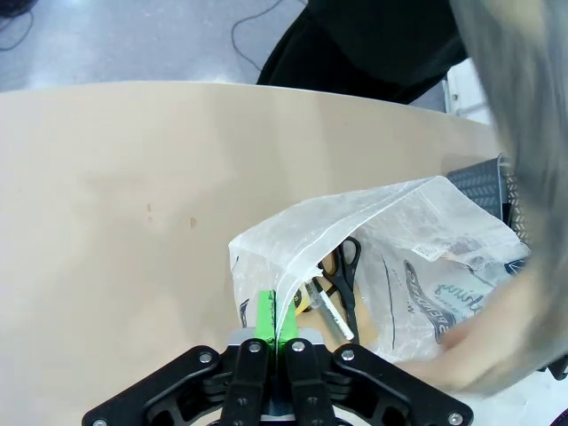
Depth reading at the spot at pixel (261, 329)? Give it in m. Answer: 0.122 m
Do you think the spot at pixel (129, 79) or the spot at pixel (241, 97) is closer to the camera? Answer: the spot at pixel (241, 97)
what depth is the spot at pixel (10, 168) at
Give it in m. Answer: 0.324 m
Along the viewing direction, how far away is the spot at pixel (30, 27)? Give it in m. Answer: 1.036 m
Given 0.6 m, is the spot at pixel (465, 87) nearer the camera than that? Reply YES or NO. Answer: NO
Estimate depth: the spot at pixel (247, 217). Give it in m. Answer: 0.426 m
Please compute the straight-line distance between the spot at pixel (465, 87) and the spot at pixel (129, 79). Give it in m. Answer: 1.691 m
